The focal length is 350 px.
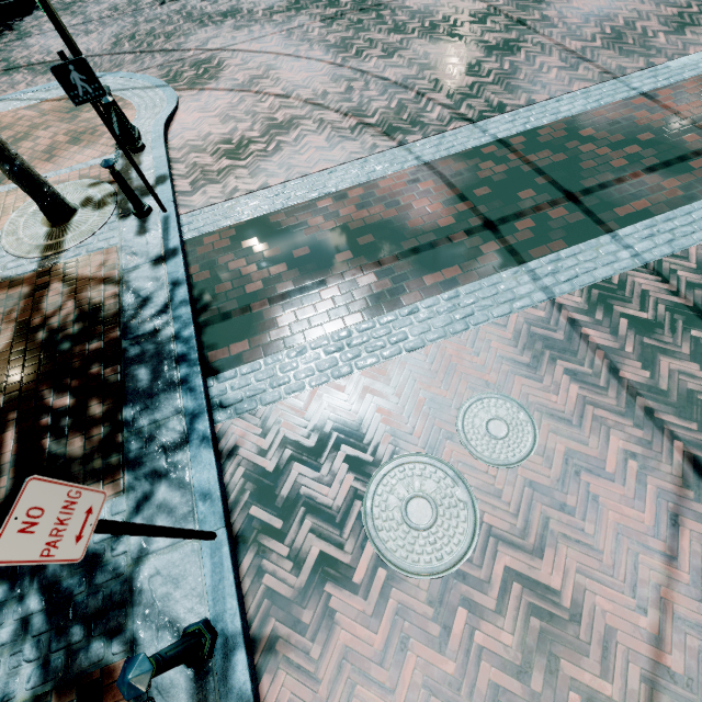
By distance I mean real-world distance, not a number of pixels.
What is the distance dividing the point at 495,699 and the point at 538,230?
495 centimetres

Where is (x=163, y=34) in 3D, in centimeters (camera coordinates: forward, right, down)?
(973, -518, -877)

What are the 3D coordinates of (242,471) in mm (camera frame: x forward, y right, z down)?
(3555, -1094, 1216)

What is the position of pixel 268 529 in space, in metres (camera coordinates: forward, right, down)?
(3.27, -0.77, 1.66)

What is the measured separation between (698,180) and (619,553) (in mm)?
5288

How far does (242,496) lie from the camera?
11.3ft

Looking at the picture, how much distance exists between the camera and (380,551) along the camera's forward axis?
3.09 metres

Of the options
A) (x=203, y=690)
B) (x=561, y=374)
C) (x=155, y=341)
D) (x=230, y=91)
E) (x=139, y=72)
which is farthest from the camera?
(x=139, y=72)

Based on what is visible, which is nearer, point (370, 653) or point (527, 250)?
point (370, 653)

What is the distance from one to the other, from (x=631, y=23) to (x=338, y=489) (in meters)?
11.0

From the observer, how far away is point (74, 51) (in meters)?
5.48

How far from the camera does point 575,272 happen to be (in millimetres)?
4367

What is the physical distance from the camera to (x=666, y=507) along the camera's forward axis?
3055mm

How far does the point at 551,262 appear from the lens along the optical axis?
4480 millimetres

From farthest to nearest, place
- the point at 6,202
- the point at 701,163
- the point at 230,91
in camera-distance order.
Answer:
the point at 230,91 > the point at 6,202 > the point at 701,163

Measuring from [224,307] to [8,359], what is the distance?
2726mm

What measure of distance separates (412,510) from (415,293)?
252 cm

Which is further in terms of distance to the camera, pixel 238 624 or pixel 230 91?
pixel 230 91

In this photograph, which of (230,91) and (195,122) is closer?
(195,122)

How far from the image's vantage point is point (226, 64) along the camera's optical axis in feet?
27.5

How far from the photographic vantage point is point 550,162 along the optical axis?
5441 millimetres

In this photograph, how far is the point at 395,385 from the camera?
3861 millimetres

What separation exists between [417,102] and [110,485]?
775 centimetres
